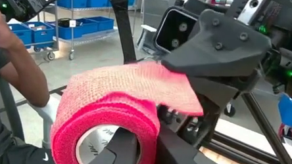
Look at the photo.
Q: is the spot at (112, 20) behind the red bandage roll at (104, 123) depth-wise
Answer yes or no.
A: yes
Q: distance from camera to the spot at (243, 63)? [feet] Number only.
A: 0.5
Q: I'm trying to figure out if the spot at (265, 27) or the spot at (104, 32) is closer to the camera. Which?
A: spot at (265, 27)
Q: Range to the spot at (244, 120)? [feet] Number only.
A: 7.4
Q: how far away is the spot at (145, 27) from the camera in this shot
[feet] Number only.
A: 9.1
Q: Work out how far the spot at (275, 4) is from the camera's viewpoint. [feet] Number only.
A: 0.6
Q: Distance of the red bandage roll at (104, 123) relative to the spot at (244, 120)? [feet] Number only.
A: 8.0
